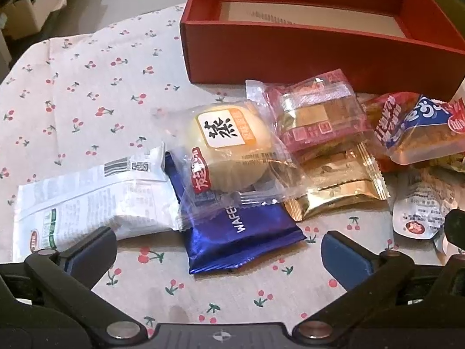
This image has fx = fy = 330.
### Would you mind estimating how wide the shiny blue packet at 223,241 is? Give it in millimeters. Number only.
39

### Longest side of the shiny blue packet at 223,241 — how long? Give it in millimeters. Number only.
72

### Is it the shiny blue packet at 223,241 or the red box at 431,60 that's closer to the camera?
shiny blue packet

